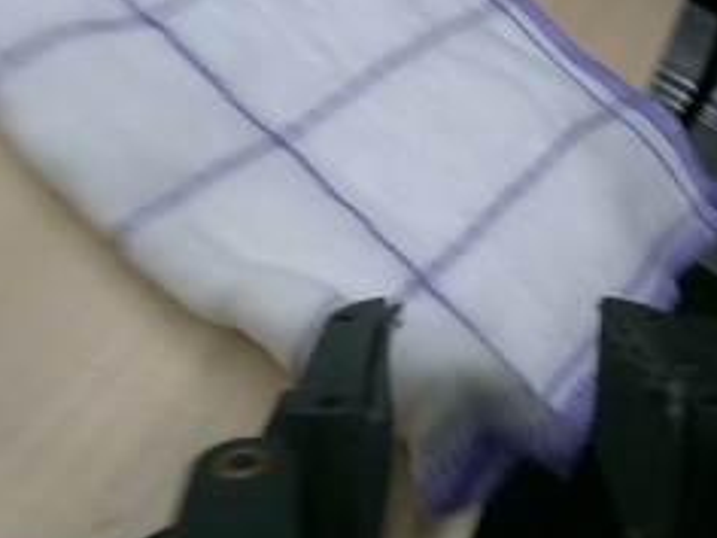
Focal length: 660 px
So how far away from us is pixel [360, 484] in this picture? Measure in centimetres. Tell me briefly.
The range from the camera to pixel [360, 484] is 7.1 centimetres.

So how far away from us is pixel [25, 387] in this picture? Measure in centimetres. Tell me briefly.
The range from the camera to pixel [25, 387] is 12.3 centimetres.

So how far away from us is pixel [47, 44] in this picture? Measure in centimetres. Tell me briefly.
The range from the camera to pixel [47, 44] is 16.1 centimetres.

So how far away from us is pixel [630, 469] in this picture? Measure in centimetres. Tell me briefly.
The range from the camera to pixel [630, 469] is 8.0 centimetres.

